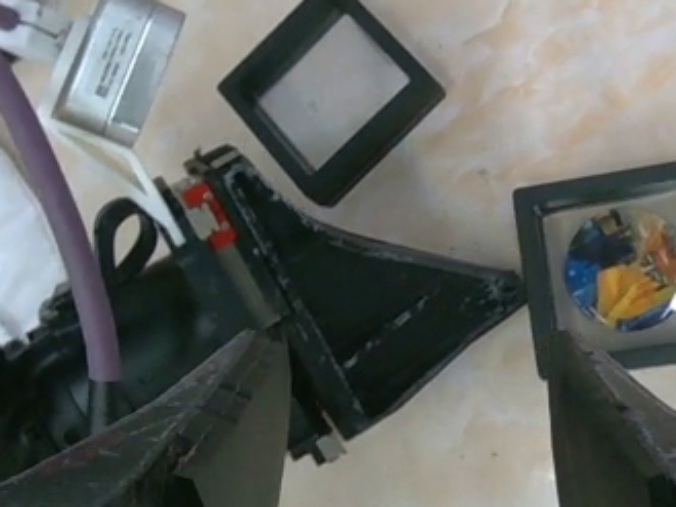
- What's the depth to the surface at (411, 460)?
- 13.6 inches
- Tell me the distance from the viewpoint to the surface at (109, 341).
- 9.7 inches
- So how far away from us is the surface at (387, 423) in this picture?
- 13.8 inches
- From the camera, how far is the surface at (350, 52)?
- 15.0 inches
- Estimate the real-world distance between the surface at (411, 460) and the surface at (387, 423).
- 0.7 inches
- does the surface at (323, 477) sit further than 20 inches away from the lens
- Nope
